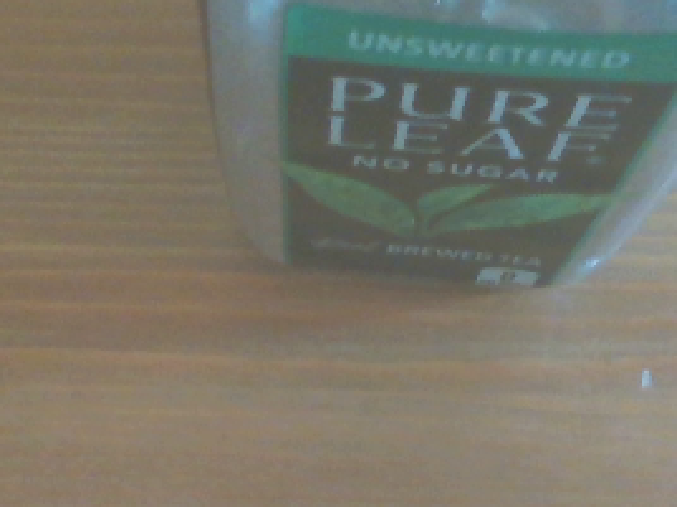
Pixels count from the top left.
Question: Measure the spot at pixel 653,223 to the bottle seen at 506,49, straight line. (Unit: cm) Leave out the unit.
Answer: 9

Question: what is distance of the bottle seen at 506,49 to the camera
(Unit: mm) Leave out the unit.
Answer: 170

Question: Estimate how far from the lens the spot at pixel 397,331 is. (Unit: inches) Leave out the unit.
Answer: 10

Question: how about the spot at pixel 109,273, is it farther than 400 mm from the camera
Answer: No

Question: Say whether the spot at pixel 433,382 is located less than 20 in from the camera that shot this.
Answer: Yes

